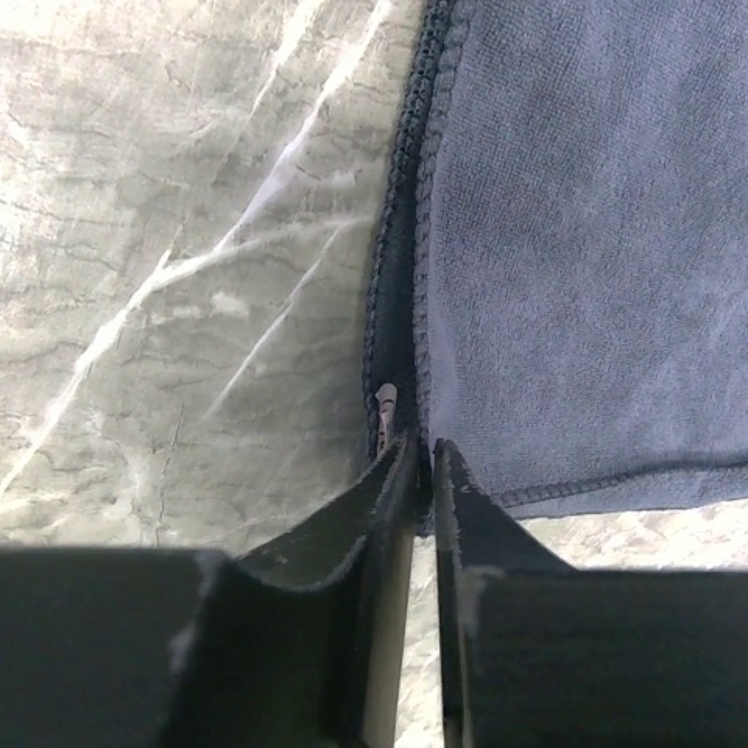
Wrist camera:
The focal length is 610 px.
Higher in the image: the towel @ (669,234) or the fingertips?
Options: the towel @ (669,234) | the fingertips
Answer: the towel @ (669,234)
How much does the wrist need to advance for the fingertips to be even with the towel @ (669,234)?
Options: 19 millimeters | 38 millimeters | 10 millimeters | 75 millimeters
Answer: 75 millimeters
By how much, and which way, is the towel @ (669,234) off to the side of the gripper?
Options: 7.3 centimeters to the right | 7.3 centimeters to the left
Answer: 7.3 centimeters to the right
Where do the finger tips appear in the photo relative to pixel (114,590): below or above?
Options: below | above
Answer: above
